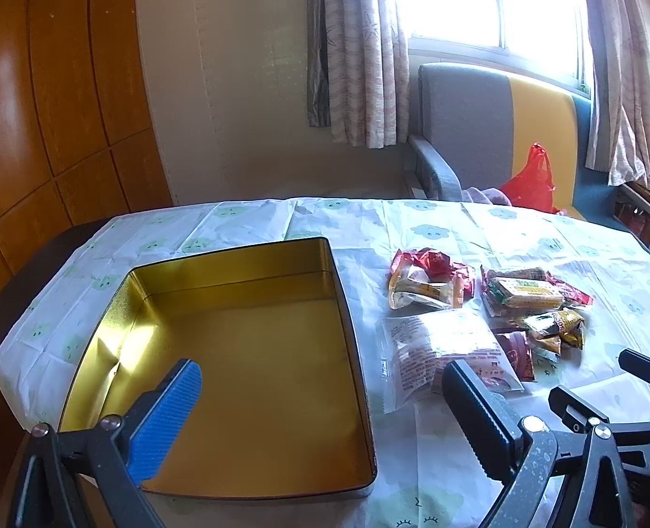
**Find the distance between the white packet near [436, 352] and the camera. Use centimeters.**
20.8

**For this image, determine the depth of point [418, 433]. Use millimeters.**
199

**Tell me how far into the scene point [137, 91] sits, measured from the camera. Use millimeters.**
1182

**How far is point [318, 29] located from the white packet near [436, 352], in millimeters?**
1337

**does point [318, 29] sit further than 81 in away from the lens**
No.

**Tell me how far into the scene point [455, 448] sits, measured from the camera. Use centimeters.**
18.2

